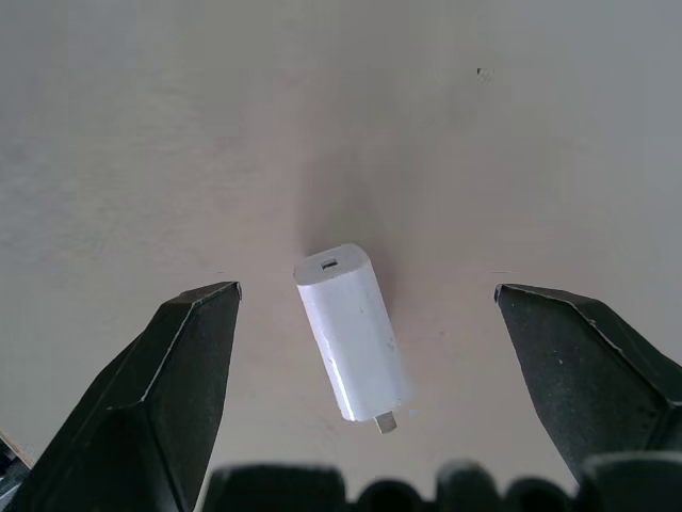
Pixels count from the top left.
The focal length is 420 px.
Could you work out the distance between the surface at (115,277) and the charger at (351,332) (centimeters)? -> 8.4 centimeters
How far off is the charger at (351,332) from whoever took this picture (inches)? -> 5.3 inches
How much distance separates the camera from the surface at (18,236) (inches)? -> 5.5 inches
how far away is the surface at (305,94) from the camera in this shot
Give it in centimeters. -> 14.0 centimeters
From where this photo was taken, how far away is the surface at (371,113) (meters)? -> 0.144 meters
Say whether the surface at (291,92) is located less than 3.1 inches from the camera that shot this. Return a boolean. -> false
